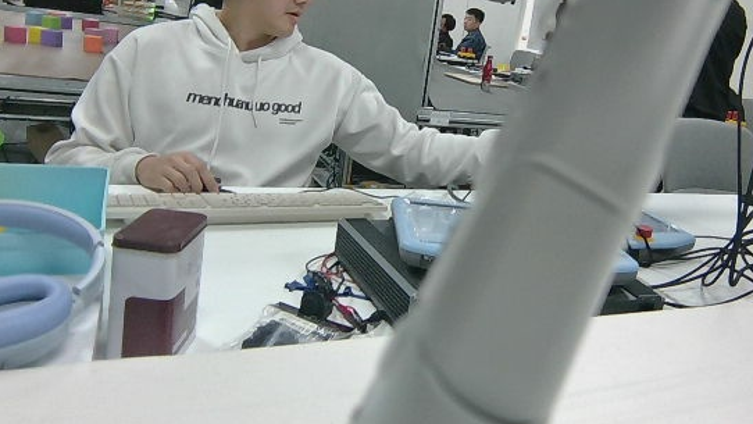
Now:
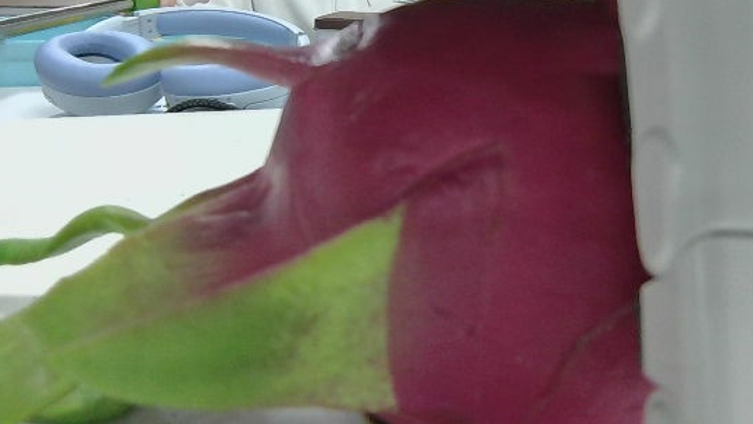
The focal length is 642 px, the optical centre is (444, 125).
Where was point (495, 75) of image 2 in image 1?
out of view
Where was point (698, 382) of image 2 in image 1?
out of view
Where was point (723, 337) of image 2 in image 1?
out of view
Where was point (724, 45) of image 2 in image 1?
out of view
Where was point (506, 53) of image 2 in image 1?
out of view
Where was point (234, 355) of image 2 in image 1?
out of view
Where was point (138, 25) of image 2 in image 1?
out of view
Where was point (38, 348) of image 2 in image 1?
out of view
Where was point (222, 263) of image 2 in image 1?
out of view
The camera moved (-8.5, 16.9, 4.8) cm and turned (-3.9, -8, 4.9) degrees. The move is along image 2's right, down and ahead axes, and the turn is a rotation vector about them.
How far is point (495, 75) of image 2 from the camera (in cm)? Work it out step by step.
Same point in image 1: out of view, so can't triangulate
Estimated depth ≈ 9.9 cm
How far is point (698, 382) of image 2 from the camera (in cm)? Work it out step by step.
Same point in image 1: out of view, so can't triangulate
Estimated depth ≈ 7.2 cm
